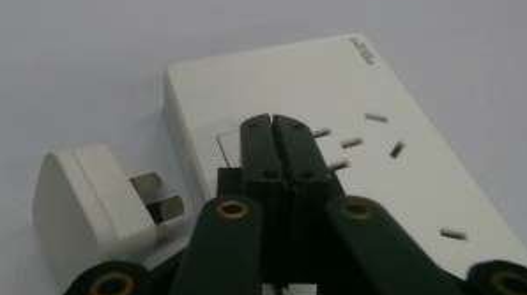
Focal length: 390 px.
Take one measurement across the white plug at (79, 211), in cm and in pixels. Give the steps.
True span ≈ 4.0 cm
Edges: (35, 229), (159, 182)
Apparent span = sqrt((159 - 35)^2 + (229 - 182)^2) = 133 px
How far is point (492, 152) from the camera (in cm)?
16.4
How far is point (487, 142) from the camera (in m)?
0.167
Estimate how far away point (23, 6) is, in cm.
18.0
